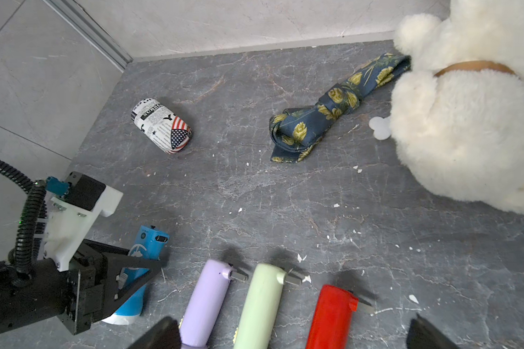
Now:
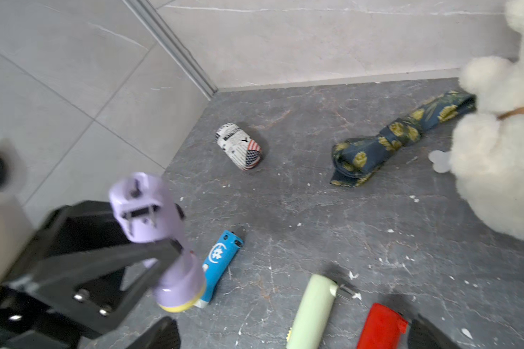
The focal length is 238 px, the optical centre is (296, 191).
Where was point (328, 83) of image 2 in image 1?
[261, 48]
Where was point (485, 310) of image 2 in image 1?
[428, 273]
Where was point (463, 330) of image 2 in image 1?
[410, 296]
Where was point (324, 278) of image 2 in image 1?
[269, 266]
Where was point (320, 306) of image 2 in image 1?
[267, 298]
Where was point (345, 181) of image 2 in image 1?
[286, 157]
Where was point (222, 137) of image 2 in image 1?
[139, 116]
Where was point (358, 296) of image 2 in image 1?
[308, 278]
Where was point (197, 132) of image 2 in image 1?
[109, 112]
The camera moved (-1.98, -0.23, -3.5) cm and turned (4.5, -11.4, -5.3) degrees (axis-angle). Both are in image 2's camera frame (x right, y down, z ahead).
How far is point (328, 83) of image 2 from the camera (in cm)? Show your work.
In image 1: (261, 48)
Lens distortion: small, but non-square pixels can throw off triangulation
Depth by eye ≈ 52.5 cm
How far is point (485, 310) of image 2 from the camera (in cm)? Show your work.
In image 1: (428, 273)
Lens distortion: small, but non-square pixels can throw off triangulation
Depth by eye ≈ 23.6 cm
